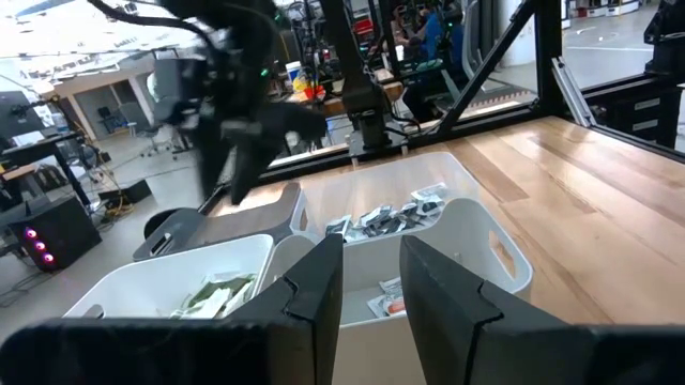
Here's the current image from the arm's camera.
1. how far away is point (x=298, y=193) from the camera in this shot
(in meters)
0.498 meters
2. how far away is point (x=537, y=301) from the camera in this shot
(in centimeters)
30.0 centimeters
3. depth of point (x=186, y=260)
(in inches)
15.2 inches
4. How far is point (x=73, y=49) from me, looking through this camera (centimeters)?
344.0 centimeters
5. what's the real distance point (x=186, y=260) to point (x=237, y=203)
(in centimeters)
9.7 centimeters
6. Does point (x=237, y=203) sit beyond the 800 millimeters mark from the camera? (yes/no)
no
